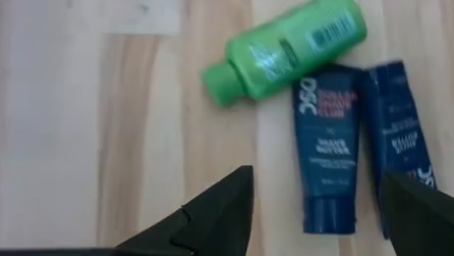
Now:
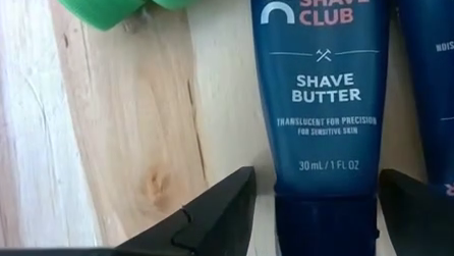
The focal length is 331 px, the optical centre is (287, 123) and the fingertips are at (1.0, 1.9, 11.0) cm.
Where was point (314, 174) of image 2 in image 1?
[325, 187]
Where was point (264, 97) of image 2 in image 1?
[300, 149]
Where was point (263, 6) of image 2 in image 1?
[301, 104]
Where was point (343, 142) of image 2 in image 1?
[341, 171]
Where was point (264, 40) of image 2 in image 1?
[300, 120]
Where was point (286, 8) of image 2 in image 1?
[312, 106]
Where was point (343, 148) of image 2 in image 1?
[341, 174]
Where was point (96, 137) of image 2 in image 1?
[196, 164]
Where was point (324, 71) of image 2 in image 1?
[330, 138]
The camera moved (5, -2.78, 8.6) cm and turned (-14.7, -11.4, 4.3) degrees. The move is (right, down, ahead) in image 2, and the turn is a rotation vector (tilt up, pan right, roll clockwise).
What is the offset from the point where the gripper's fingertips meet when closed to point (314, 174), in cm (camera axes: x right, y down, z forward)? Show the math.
Match in image 1: (325, 187)
Lens distortion: small
Without the rotation = (325, 187) rotated by (14.7, 11.4, -4.3) degrees = (395, 96)
Shift in x = 395 − 314 = 81 px
Pixels from centre = 395 − 287 = 108 px
Depth = (focal length × move right − pixels from centre × move ahead) ÷ shift = (331 × 5 − 108 × 8.6) ÷ 81 = (1655 − 928.8) ÷ 81 = 726.2 ÷ 81 = 9.0 cm
Right of the camera = (x − centre x) × depth ÷ focal length = (314 − 287) × 9.0 ÷ 331 = 0.7 cm
Down from the camera = (y − centre y) × depth ÷ focal length = (174 − 123) × 9.0 ÷ 331 = 1.4 cm
Offset = (right, down, depth) − fingertips = (0.7, 1.4, 9.0) − (1.0, 1.9, 11.0) = (-0.3, -0.5, -2.0) cm
Would closing now pinch that exact spot? maybe
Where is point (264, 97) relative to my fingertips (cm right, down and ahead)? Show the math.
Match in image 1: (300, 149)
Lens distortion: small
Without the rotation = (300, 149) rotated by (14.7, 11.4, -4.3) degrees = (367, 59)
Shift in x = 367 − 264 = 103 px
Pixels from centre = 367 − 287 = 80 px
Depth = (focal length × move right − pixels from centre × move ahead) ÷ shift = (331 × 5 − 80 × 8.6) ÷ 103 = (1655 − 688) ÷ 103 = 967 ÷ 103 = 9.4 cm
Right of the camera = (x − centre x) × depth ÷ focal length = (264 − 287) × 9.4 ÷ 331 = -0.7 cm
Down from the camera = (y − centre y) × depth ÷ focal length = (97 − 123) × 9.4 ÷ 331 = -0.7 cm
Offset = (right, down, depth) − fingertips = (-0.7, -0.7, 9.4) − (1.0, 1.9, 11.0) = (-1.7, -2.6, -1.6) cm
Would closing now pinch that exact spot? no
